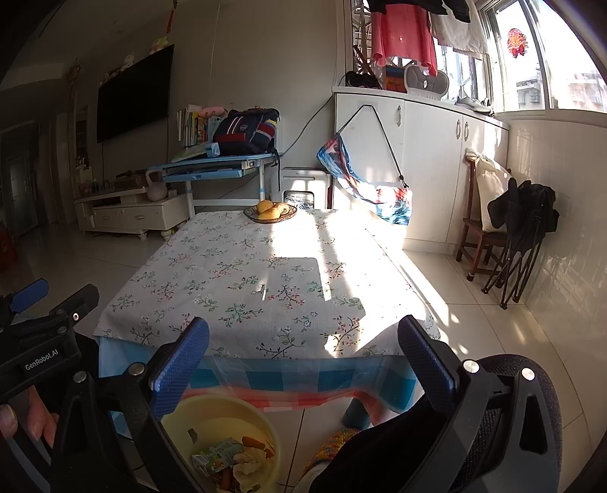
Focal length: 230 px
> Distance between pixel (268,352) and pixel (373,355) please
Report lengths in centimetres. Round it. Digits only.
14
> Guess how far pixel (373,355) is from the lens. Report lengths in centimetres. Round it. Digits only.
29
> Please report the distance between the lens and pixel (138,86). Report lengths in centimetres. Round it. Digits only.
126
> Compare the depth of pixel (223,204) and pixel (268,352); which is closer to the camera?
pixel (268,352)
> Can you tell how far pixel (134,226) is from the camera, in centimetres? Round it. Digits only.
151
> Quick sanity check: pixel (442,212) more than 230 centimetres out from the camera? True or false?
false
